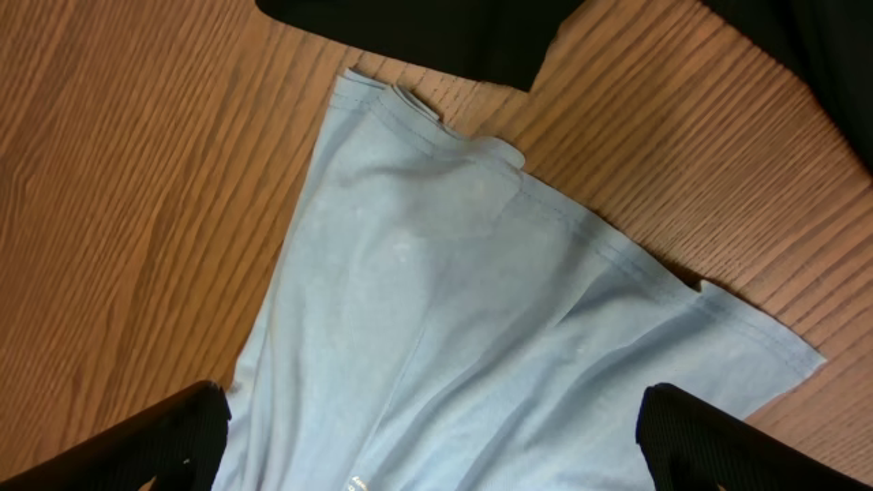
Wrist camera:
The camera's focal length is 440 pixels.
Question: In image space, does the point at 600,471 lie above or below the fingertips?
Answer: below

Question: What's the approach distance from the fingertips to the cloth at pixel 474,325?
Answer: 15.0 centimeters

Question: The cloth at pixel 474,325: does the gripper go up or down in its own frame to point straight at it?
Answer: down

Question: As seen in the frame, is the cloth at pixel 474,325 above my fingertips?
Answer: yes

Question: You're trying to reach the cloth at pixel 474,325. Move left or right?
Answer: right

